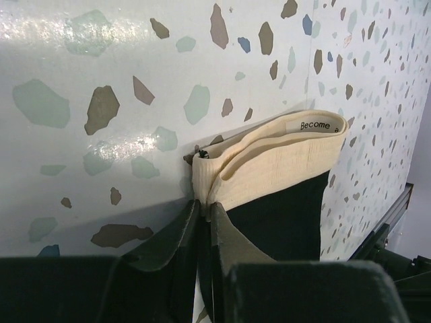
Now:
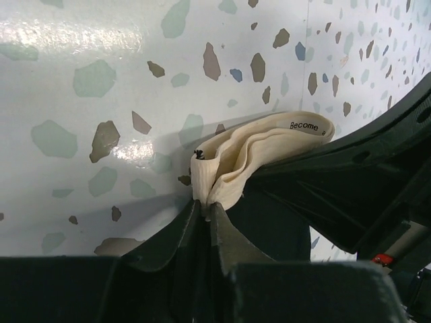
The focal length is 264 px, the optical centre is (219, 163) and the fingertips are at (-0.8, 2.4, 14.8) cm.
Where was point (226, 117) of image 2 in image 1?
[234, 91]
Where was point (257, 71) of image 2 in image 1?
[265, 42]
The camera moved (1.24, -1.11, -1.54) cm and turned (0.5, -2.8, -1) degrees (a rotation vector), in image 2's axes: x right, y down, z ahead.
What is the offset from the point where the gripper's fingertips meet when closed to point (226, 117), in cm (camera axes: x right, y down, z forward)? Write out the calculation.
Same point in image 1: (234, 91)
Lens distortion: small
With the camera's turn undone = (234, 91) rotated by (-0.5, 2.8, 1) degrees = (248, 94)
Disparity in y = 94 − 117 = -23 px
Pixels from centre = 94 − 163 = -69 px
Depth = (focal length × move down − pixels from centre × move ahead) / disparity = (264 × (-1.11) − (-69) × (-1.54)) / (-23) = (-293.04 − 106.26) / (-23) = -399.3 / (-23) = 17.4 cm
Right of the camera = (x − centre x) × depth / focal length = (226 − 219) × 17.4 / 264 = 0.5 cm
Down from the camera = (y − centre y) × depth / focal length = (117 − 163) × 17.4 / 264 = -3.0 cm
From the fingertips = (right, down, depth) − fingertips = (0.5, -3.0, 17.4) − (-0.8, 2.4, 14.8) = (1.3, -5.4, 2.6) cm
Between the fingers? no
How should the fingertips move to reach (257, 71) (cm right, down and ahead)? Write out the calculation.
Same point in image 1: (265, 42)
Lens distortion: small
With the camera's turn undone = (265, 42) rotated by (-0.5, 2.8, 1) degrees = (280, 45)
Disparity in y = 45 − 71 = -26 px
Pixels from centre = 45 − 163 = -118 px
Depth = (focal length × move down − pixels from centre × move ahead) / disparity = (264 × (-1.11) − (-118) × (-1.54)) / (-26) = (-293.04 − 181.72) / (-26) = -474.76 / (-26) = 18.3 cm
Right of the camera = (x − centre x) × depth / focal length = (257 − 219) × 18.3 / 264 = 2.6 cm
Down from the camera = (y − centre y) × depth / focal length = (71 − 163) × 18.3 / 264 = -6.4 cm
From the fingertips = (right, down, depth) − fingertips = (2.6, -6.4, 18.3) − (-0.8, 2.4, 14.8) = (3.4, -8.8, 3.5) cm
Between the fingers? no
